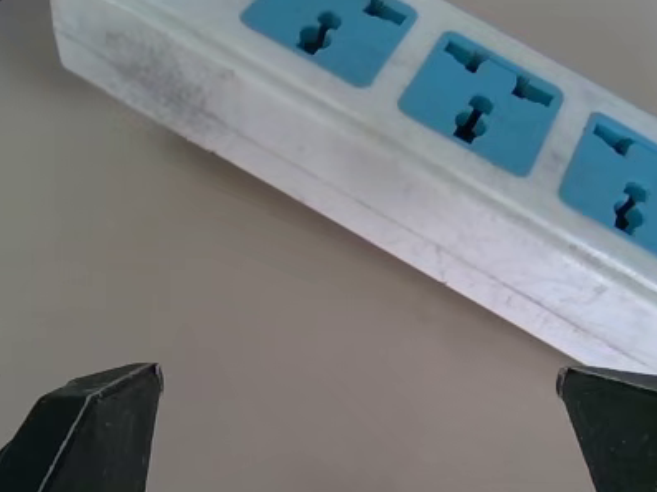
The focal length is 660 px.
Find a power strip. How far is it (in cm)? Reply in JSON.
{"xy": [407, 121], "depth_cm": 16.2}
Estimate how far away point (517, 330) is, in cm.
18.6
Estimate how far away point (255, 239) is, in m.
0.19
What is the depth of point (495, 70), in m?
0.17
